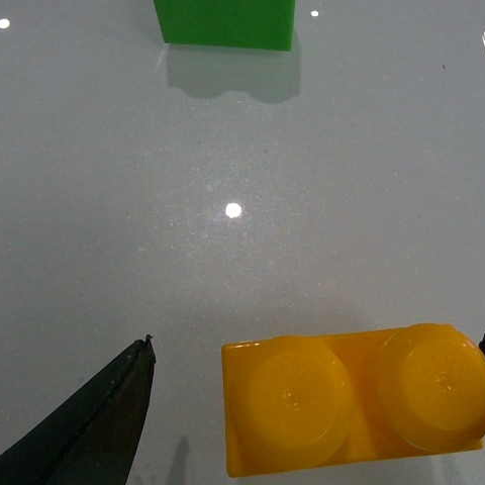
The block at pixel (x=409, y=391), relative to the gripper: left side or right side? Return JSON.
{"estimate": "right"}
